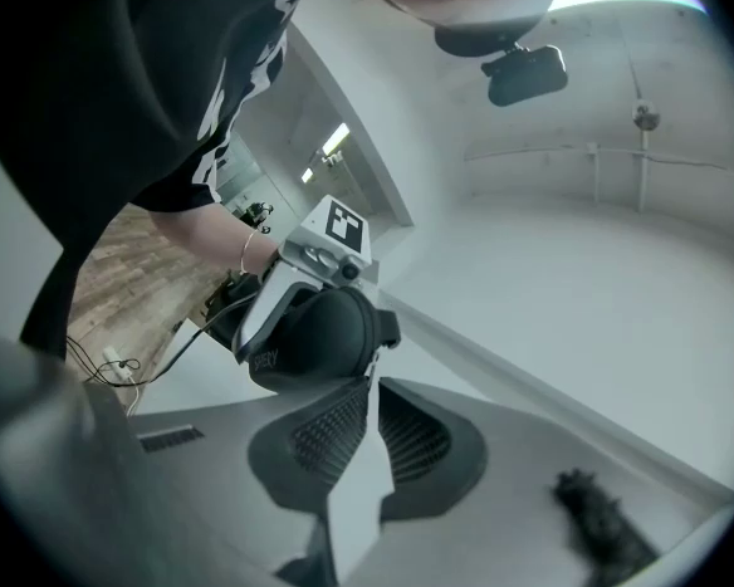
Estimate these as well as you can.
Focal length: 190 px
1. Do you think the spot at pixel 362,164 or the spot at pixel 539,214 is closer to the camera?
the spot at pixel 539,214
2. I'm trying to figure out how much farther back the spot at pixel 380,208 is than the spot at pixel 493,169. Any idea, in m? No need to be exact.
2.5 meters
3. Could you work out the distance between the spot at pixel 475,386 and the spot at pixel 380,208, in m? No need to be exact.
4.0 meters
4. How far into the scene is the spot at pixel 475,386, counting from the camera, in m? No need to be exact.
0.8 meters
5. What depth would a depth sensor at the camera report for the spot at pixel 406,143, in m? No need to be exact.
1.4 meters
